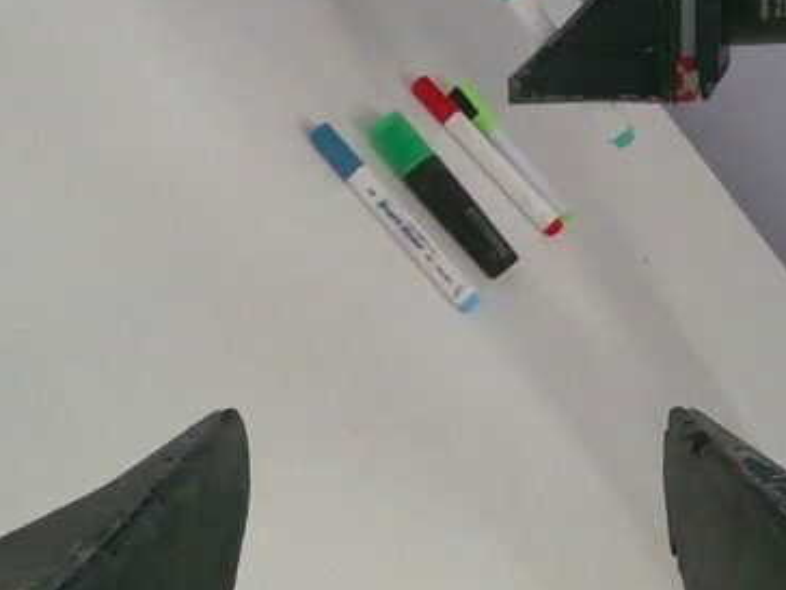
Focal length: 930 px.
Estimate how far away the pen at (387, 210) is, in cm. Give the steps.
True size ≈ 12.4 cm
Endpoints: (314, 127), (474, 309)
Size in the image = √((474 − 314)² + (309 − 127)²) = 242 px
Distance = focal length × true size ÷ size in the image = 930 × 12.4 ÷ 242 = 47.7 cm
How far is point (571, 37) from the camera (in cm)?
44.2
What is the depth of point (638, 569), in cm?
44.7
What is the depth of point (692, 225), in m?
0.661
